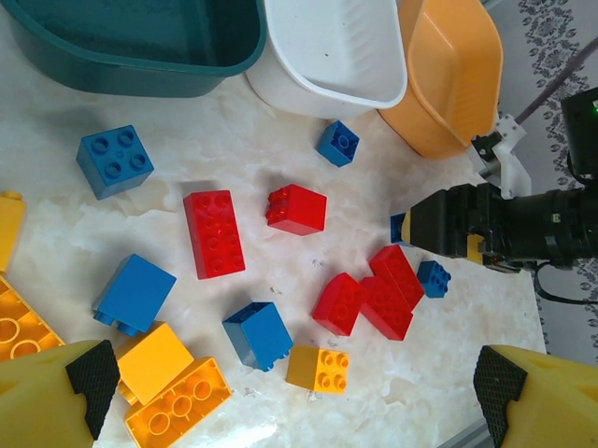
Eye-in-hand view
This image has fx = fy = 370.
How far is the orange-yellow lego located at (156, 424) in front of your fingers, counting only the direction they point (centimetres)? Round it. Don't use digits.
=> Eight centimetres.
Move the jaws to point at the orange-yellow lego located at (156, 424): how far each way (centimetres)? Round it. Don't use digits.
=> Nine centimetres left; fourteen centimetres down.
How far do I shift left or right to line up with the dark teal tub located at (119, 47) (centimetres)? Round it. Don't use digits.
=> Thirteen centimetres left.
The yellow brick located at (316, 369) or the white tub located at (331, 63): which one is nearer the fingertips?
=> The yellow brick.
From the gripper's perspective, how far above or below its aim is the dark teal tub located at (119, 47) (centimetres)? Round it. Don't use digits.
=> Seven centimetres up.
